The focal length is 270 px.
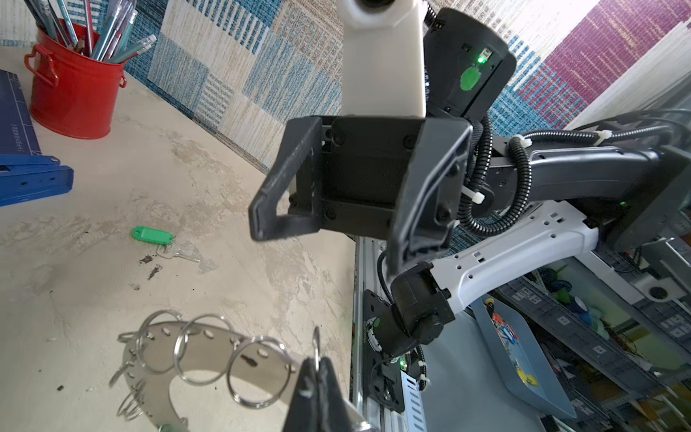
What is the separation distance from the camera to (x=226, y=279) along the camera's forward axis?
0.363m

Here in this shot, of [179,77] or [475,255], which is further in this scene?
[179,77]

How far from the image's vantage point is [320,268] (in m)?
0.524

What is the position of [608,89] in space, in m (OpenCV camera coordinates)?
(0.503, -0.229, 0.587)

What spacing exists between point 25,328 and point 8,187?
0.477 ft

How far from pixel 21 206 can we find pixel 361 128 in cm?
36.6

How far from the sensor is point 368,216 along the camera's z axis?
16.8 centimetres

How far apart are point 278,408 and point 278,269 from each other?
0.634 feet

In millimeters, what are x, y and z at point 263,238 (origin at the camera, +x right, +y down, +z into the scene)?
(-36, 9, 114)

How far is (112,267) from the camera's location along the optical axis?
273mm

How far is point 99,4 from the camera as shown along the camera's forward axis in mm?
506

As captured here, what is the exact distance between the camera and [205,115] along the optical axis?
2.121 feet

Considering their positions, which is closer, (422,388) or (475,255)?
(475,255)

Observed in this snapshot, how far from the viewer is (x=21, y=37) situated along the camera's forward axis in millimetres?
410

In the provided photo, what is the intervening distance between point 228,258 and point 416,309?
0.919 ft

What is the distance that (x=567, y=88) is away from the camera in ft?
1.933

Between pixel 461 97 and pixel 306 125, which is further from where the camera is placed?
pixel 461 97

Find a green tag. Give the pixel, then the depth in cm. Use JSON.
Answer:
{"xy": [152, 235], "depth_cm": 32.5}
